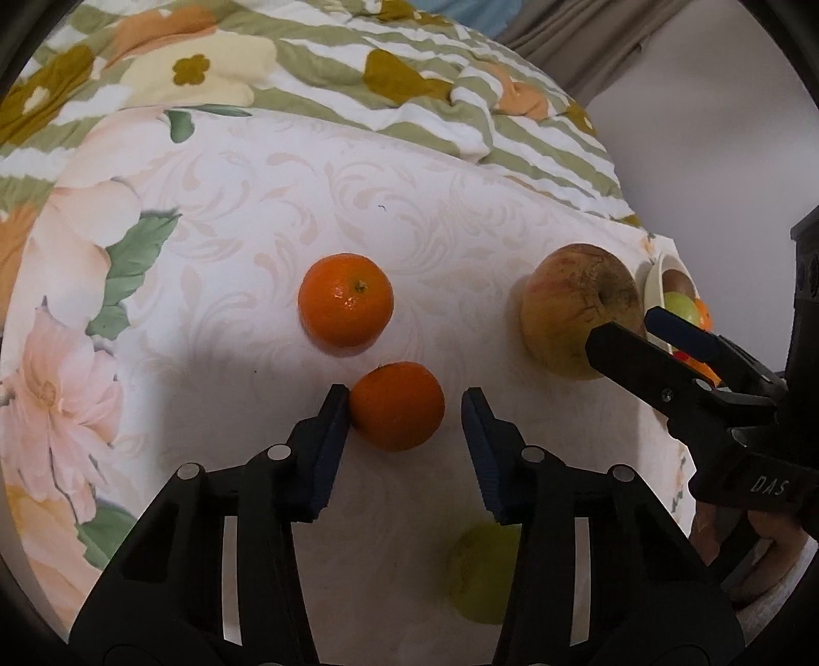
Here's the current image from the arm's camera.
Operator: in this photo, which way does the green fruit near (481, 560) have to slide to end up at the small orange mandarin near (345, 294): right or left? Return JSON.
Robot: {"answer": "left"}
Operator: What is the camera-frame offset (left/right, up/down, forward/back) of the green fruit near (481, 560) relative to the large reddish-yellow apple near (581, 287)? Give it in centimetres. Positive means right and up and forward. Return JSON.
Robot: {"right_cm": -5.1, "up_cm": -11.1, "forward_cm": -3.5}
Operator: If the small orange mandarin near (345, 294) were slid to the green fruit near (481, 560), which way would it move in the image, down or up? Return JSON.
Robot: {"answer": "down"}
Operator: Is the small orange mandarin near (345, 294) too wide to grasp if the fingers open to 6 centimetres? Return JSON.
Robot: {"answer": false}
